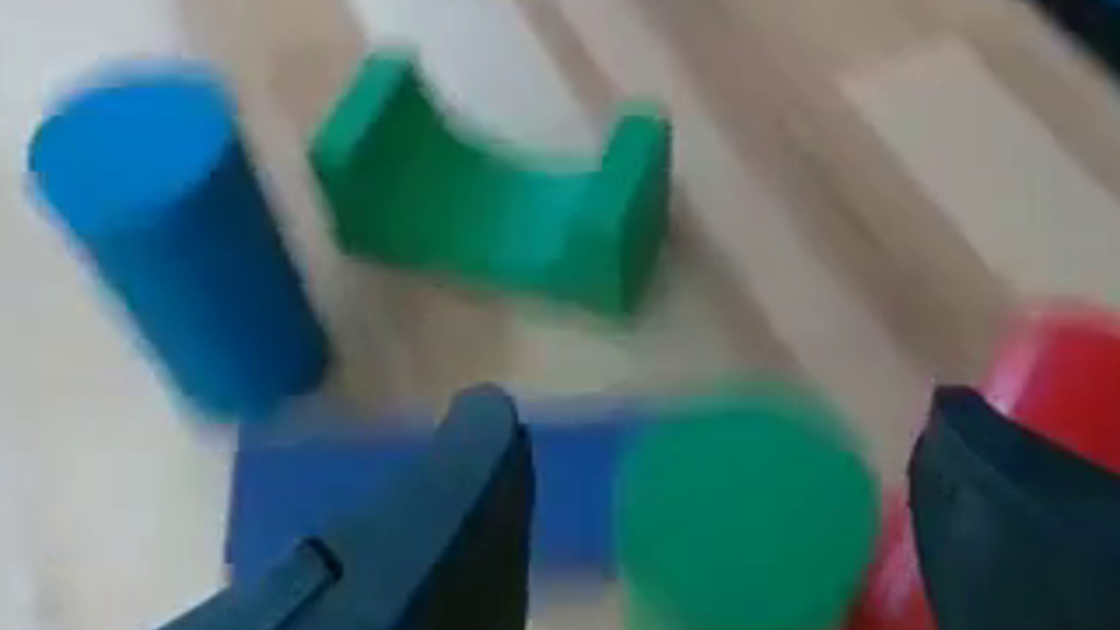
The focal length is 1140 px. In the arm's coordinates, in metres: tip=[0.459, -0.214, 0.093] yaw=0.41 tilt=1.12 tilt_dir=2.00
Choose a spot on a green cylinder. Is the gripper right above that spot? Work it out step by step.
Green cylinder: at (726, 558)
Where the gripper would land: (715, 540)
Gap right in the picture ~ 0.001 m
Gap up in the picture ~ -0.003 m
Picture right, in the arm's axes = (cos(yaw), sin(yaw)) = (cos(0.41), sin(0.41)) = (0.917, 0.399)
Picture up, in the arm's axes = (-sin(yaw), cos(yaw)) = (-0.399, 0.917)
Move = gap right * picture right + gap up * picture up = 0.001 * (0.917, 0.399) + (-0.003) * (-0.399, 0.917) = (0.002, -0.002) m
Goal = tip + move = (0.459, -0.214) + (0.002, -0.002) = (0.461, -0.216) m
Length of the move = sqrt(0.002**2 + (-0.002)**2) = 0.003 m
Lined up (within 0.02 m)? 0.003 < 0.02, so yes
